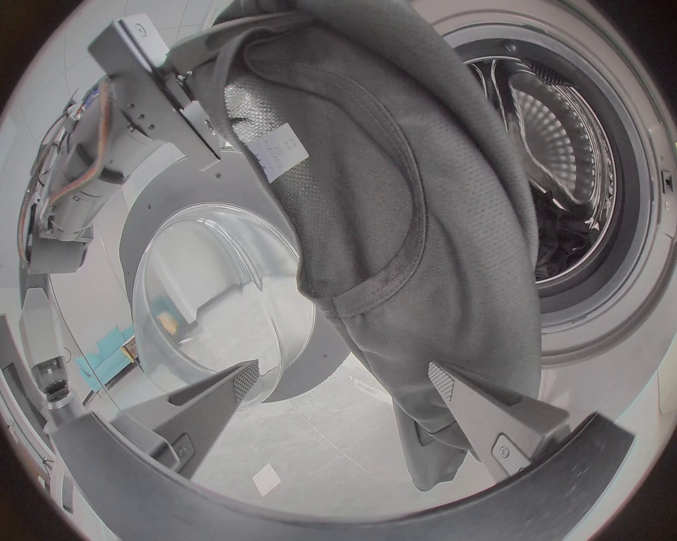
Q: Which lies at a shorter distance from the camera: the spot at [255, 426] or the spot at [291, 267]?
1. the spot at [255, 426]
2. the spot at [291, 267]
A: 2
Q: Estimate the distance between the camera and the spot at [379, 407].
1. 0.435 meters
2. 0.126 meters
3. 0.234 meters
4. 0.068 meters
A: 1
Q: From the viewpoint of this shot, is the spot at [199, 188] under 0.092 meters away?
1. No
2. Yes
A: 1
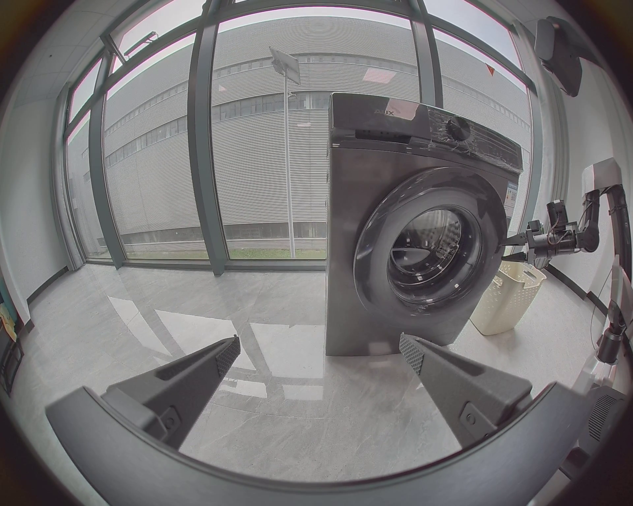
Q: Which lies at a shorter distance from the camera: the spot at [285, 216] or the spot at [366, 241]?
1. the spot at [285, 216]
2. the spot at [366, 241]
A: 2
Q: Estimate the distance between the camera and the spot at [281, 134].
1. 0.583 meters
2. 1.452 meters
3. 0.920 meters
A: 3
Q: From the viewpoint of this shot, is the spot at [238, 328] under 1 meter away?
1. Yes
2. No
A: 1
